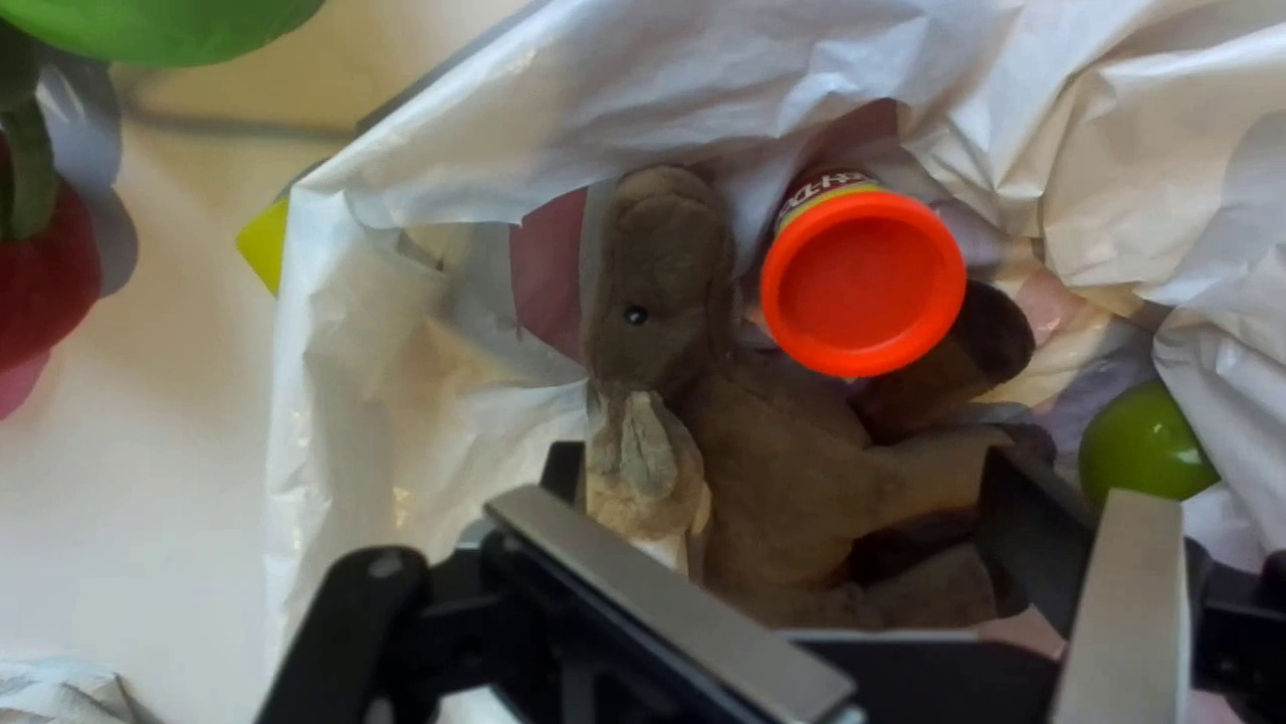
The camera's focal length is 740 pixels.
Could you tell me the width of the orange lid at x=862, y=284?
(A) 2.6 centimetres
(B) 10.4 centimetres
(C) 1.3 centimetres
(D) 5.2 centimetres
(D)
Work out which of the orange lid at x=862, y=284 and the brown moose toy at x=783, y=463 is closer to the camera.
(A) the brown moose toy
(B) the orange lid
(B)
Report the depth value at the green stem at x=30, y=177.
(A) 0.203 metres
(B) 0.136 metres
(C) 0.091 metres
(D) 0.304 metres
(A)
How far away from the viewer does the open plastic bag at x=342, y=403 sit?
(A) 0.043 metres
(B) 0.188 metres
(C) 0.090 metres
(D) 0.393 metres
(B)
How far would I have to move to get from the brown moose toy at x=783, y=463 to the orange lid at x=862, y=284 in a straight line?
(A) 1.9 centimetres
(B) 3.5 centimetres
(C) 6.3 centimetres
(C)
